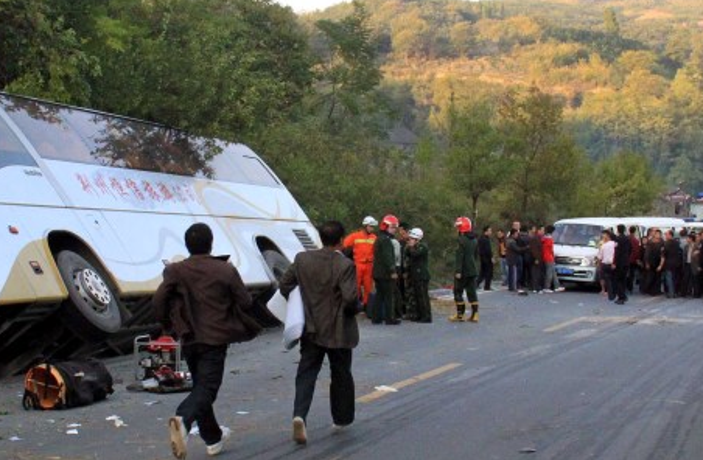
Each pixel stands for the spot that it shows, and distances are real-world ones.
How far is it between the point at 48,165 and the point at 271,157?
1584 centimetres

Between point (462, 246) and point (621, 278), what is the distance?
7535mm

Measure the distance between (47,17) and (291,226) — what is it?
18.5ft

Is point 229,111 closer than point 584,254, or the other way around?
point 229,111

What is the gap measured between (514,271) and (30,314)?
20.3 metres

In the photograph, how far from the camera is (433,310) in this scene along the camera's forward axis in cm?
2267

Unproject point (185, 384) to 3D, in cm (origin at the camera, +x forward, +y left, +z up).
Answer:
(1088, 153, -143)

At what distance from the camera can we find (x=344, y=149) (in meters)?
38.0

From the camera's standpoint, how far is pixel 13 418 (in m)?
9.25

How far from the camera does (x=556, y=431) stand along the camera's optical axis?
9320mm

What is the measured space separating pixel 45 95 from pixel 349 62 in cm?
3676

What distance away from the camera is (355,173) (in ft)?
115

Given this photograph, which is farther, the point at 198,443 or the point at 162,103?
the point at 162,103

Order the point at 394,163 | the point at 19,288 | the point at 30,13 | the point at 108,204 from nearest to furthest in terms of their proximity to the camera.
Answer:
the point at 19,288
the point at 108,204
the point at 30,13
the point at 394,163

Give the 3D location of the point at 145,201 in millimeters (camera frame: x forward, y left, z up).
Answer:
(14518, 2548, 357)

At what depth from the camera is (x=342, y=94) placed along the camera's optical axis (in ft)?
173

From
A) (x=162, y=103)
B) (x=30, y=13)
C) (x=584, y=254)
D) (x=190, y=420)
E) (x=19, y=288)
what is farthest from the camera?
(x=584, y=254)

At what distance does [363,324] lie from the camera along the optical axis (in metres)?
19.4

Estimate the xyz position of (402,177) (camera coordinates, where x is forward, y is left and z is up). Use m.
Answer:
(39.44, -1.62, 1.71)

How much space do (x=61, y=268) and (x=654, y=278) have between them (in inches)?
865

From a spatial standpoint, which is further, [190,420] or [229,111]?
[229,111]

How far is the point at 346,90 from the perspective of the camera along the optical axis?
52.6 meters

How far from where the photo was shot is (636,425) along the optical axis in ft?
32.0
